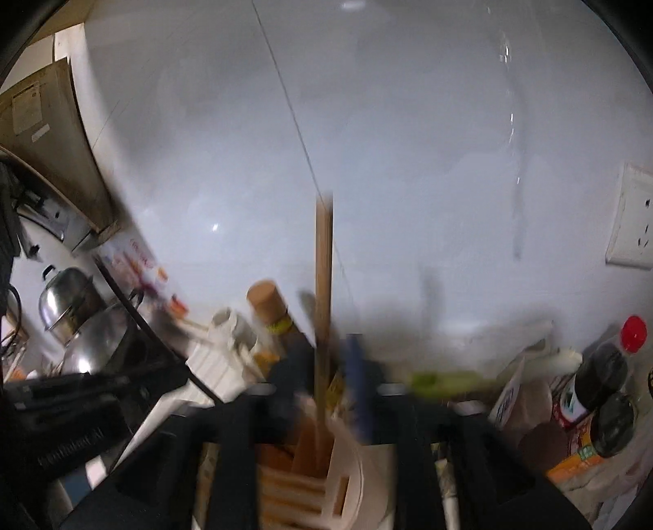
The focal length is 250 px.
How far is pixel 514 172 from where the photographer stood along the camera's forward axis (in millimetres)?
135

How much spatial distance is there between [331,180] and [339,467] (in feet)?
0.78

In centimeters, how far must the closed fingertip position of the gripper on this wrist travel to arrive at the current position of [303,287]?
18.6

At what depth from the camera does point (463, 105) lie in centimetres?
12.3

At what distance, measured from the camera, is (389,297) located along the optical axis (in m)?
0.27

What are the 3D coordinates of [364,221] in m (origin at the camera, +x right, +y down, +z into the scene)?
(0.033, -0.050, 0.219)

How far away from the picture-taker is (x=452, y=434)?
57 mm

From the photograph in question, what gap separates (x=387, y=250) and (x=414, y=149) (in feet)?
0.32

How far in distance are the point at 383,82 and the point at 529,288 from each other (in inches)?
8.73

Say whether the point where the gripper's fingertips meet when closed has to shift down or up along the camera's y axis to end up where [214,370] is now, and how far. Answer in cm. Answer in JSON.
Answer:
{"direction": "down", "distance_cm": 14.5}

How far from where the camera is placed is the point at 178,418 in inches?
2.30

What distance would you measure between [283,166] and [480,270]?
20.5cm

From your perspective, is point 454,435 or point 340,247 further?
point 340,247

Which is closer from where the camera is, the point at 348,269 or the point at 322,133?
the point at 322,133

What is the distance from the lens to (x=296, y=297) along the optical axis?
1.077 ft

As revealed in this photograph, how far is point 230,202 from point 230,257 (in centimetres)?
9.2

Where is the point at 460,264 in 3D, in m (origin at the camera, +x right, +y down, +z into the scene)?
(0.122, -0.011, 0.206)

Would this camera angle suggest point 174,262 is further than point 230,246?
Yes

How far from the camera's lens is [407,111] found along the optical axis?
5.63 inches

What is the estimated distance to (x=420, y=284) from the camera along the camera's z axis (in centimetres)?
23.8

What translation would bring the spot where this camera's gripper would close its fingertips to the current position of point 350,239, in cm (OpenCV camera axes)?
(2.1, -7.2, 10.8)

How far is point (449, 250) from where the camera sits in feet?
0.66

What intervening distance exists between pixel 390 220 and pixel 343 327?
0.17 metres

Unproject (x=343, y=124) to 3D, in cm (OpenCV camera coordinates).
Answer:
(1.2, -11.8, 16.7)

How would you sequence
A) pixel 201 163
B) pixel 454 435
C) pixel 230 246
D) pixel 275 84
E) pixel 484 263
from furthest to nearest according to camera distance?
pixel 230 246 → pixel 201 163 → pixel 484 263 → pixel 275 84 → pixel 454 435

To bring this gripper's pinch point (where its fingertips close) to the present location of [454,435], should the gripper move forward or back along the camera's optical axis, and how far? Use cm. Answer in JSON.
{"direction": "back", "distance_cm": 7.3}

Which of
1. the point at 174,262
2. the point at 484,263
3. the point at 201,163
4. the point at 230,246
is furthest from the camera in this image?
the point at 174,262
